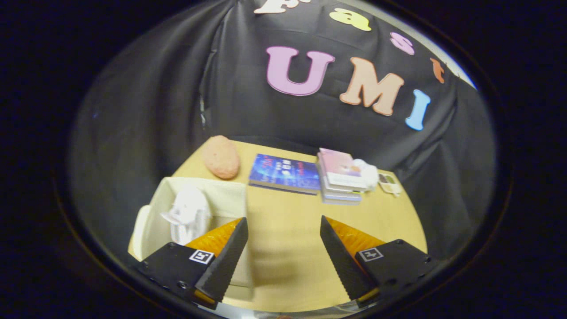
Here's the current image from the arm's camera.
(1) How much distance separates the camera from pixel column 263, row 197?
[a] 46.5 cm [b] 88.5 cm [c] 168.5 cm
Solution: [a]
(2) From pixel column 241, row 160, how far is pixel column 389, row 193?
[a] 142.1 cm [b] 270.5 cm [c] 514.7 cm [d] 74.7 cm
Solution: [d]
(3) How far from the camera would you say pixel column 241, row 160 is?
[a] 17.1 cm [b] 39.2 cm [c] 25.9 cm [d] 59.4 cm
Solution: [d]
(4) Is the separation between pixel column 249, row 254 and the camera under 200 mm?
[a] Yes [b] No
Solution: [b]
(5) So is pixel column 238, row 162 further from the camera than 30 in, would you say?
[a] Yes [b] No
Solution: [b]
